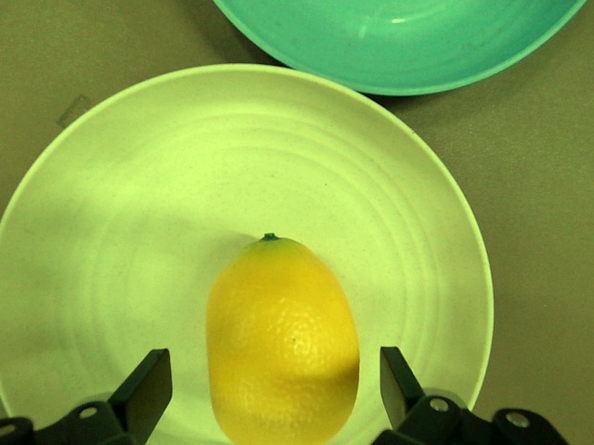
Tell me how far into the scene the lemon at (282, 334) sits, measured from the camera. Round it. 13 cm.
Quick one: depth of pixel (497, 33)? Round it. 16 cm.
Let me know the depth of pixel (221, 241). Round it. 18 cm.
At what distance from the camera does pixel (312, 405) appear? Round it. 13 cm.
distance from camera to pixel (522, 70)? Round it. 18 cm.
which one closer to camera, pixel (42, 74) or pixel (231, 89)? Pixel (231, 89).
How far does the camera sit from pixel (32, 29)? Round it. 18 cm.
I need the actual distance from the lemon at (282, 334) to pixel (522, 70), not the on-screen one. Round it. 18 cm.
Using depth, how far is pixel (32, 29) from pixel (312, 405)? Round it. 22 cm.
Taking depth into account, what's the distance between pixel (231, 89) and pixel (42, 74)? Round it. 10 cm.
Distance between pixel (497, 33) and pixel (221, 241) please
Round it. 16 cm.
